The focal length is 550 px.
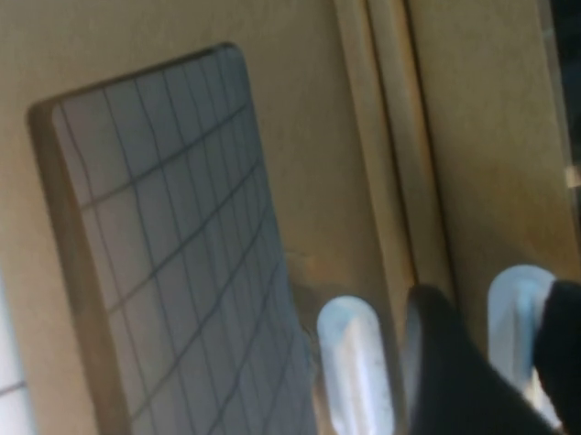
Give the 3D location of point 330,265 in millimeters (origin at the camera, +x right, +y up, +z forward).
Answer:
(10, -12, 140)

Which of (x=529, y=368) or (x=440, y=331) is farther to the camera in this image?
(x=529, y=368)

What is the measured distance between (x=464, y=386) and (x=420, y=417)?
0.035ft

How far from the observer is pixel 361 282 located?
5.43 inches

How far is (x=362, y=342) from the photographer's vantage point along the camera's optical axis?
0.138 m

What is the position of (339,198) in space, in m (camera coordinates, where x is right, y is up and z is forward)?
(0.012, 0.005, 0.136)

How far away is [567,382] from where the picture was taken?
109 mm

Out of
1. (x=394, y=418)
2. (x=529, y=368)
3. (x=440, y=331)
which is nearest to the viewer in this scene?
(x=440, y=331)

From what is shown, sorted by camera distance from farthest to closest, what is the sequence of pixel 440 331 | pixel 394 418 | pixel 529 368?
pixel 394 418, pixel 529 368, pixel 440 331

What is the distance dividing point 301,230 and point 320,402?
4.6cm

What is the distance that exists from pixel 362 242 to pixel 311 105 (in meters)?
0.035

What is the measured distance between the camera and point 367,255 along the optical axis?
13.6 cm

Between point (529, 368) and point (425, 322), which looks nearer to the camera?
point (425, 322)

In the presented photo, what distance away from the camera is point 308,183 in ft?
0.453

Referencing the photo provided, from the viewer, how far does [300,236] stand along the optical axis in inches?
5.58

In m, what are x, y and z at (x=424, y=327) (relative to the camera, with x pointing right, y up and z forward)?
(0.023, -0.019, 0.097)

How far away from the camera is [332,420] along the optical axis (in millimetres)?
144

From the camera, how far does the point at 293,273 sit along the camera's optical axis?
0.473 feet

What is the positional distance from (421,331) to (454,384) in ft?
0.061

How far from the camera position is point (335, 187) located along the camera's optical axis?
0.135 m

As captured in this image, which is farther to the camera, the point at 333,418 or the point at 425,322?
the point at 333,418

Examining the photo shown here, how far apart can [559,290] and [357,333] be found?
0.154 ft

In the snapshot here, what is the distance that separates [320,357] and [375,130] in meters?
0.060
